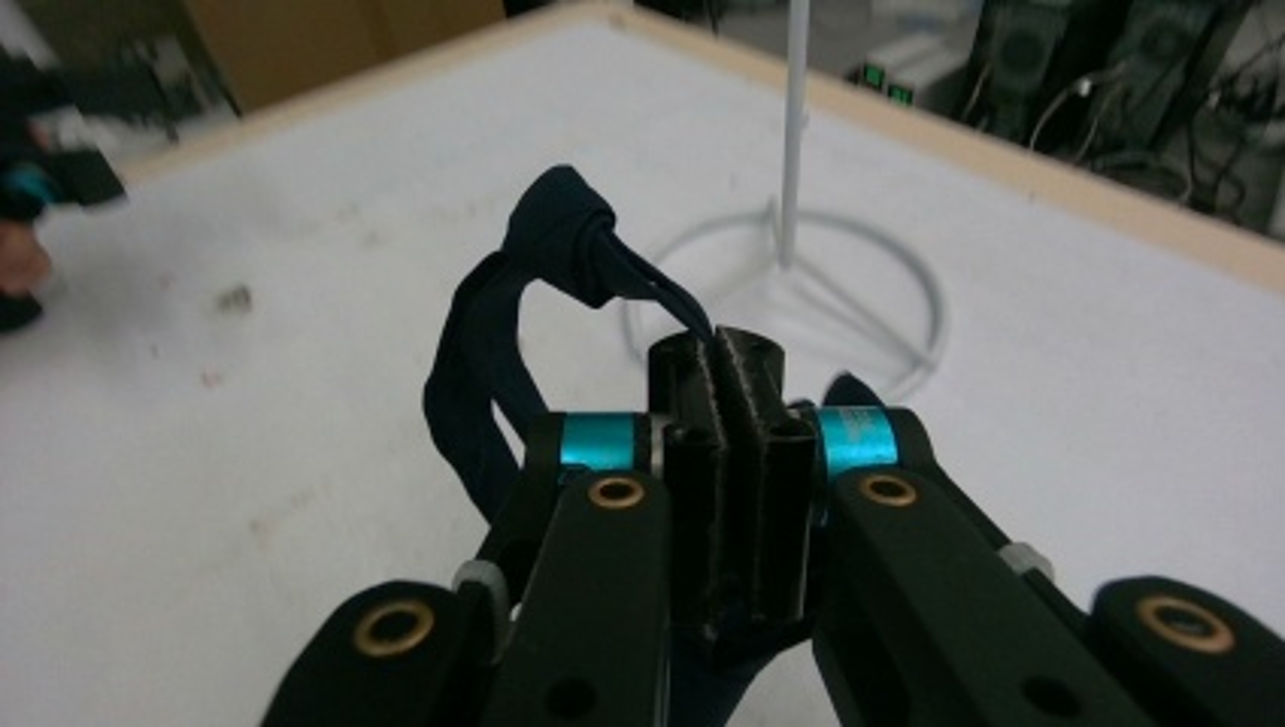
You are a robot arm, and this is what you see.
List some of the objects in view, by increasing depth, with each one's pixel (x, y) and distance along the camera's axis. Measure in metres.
1. white metal stand: [837, 292], 0.291 m
2. black computer tower: [1168, 56], 1.251 m
3. black computer tower: [1025, 53], 1.256 m

